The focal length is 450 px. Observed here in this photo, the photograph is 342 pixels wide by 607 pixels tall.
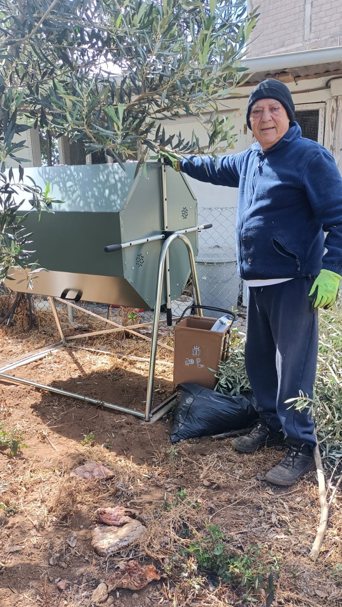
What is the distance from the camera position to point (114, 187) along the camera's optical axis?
285 cm

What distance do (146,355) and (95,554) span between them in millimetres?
2705

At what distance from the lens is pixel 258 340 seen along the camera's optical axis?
9.17 feet

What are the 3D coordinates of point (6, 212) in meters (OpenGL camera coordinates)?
(-0.62, 0.34, -1.72)

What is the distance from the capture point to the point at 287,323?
2.46 meters

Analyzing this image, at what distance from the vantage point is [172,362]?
432 centimetres

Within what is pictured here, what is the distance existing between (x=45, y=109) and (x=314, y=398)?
1.99 meters

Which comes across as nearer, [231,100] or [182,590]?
[182,590]

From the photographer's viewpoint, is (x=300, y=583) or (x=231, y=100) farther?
(x=231, y=100)

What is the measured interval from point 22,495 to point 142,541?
0.78m

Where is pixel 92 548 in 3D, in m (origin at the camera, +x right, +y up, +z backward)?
(-0.35, -1.11, -2.03)

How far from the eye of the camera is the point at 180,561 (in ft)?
6.36

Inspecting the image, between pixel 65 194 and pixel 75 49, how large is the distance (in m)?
1.32

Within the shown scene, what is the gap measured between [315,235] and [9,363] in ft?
10.2

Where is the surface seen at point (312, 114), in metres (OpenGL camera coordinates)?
(1.78, 2.37, -5.75)

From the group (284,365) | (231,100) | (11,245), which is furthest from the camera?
(231,100)

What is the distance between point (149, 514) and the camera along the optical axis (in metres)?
2.22

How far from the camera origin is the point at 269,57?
191 inches

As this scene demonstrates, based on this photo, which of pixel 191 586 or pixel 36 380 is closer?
pixel 191 586

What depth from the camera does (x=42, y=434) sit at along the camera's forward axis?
312cm

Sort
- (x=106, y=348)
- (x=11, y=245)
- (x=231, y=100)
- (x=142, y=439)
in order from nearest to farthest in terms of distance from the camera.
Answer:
1. (x=11, y=245)
2. (x=142, y=439)
3. (x=106, y=348)
4. (x=231, y=100)

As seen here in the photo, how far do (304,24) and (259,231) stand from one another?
11547 millimetres

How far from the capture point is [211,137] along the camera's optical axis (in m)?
1.96
